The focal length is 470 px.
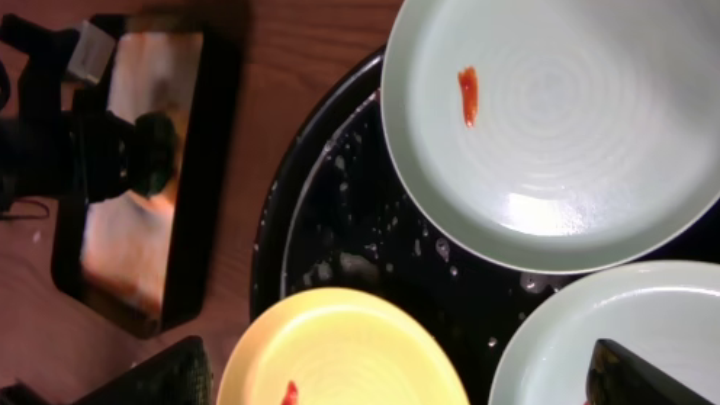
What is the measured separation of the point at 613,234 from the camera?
22.5 cm

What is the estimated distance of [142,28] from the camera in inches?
18.10

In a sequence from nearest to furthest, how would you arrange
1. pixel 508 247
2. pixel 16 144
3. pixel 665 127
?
pixel 665 127 < pixel 508 247 < pixel 16 144

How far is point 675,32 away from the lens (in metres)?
0.203

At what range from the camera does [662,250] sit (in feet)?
0.718

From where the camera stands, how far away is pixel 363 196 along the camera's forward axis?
0.322 metres

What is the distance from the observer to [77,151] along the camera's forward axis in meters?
0.342

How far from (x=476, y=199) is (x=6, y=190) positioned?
0.299m

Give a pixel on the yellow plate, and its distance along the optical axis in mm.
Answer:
(354, 383), 309 mm

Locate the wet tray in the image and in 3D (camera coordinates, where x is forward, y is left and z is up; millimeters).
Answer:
(369, 224), at (319, -7, -15)

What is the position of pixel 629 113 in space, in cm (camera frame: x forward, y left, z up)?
(22.0, -13.1, 4.3)

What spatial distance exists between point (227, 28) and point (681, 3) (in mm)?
339

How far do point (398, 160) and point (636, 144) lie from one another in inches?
5.02

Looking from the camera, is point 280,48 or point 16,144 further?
point 280,48

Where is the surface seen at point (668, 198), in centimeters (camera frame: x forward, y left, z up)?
(20.8, -14.4, 0.2)

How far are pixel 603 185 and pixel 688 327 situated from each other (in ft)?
0.250

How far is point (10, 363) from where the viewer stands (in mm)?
633

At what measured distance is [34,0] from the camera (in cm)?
62.2

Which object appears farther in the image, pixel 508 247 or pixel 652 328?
pixel 508 247
